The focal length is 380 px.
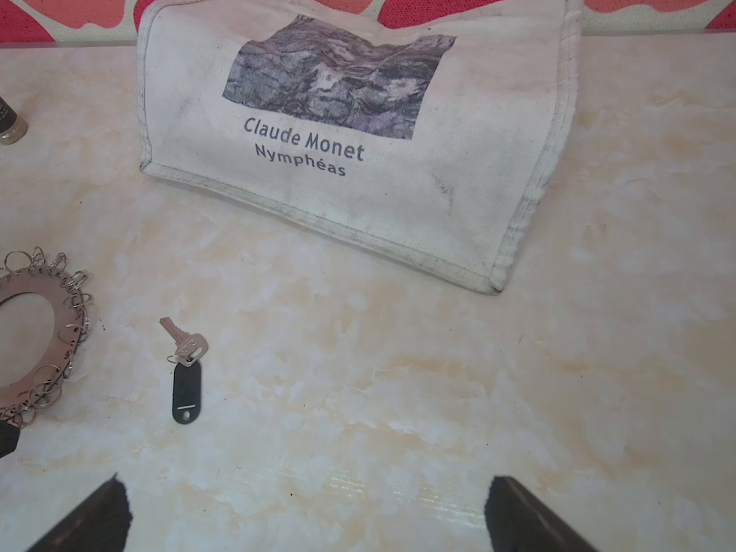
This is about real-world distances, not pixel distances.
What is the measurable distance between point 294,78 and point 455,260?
0.626 ft

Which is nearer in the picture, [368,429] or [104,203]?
[368,429]

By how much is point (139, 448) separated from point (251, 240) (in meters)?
0.184

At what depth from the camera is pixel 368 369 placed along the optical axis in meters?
0.287

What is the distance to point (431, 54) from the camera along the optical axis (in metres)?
0.316

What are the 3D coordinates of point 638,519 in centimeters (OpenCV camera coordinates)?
(15.7, 13.6, 25.0)

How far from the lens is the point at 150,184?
369mm

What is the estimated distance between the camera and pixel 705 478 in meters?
0.260

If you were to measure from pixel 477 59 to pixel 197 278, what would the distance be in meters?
0.285

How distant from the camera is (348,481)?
0.836 ft

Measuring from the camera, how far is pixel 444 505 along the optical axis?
250mm

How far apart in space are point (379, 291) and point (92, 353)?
0.829 feet

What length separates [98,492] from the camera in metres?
0.074

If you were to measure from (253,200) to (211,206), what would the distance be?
50mm

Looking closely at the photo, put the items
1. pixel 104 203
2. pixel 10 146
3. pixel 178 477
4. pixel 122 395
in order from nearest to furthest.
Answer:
pixel 178 477, pixel 122 395, pixel 104 203, pixel 10 146

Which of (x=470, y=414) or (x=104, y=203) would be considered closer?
(x=470, y=414)

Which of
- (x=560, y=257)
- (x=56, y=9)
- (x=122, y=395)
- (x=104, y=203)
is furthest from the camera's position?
(x=56, y=9)

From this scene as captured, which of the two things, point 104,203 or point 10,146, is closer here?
point 104,203

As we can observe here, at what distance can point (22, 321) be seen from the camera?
30.5 cm

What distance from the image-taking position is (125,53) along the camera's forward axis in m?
0.465

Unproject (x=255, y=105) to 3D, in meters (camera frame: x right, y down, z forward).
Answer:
(-0.095, -0.133, 0.305)

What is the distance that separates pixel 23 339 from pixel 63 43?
473 mm

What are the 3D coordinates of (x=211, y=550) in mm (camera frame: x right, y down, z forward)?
(-105, 172, 235)
